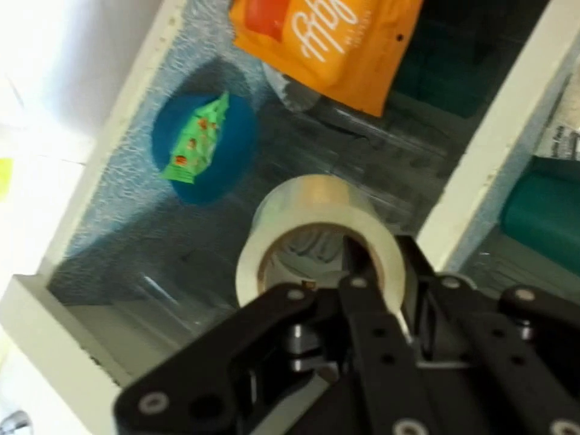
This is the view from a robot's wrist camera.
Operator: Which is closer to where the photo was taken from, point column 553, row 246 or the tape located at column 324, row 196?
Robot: tape located at column 324, row 196
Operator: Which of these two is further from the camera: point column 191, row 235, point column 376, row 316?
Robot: point column 191, row 235
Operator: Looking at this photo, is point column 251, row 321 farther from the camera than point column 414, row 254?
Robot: No
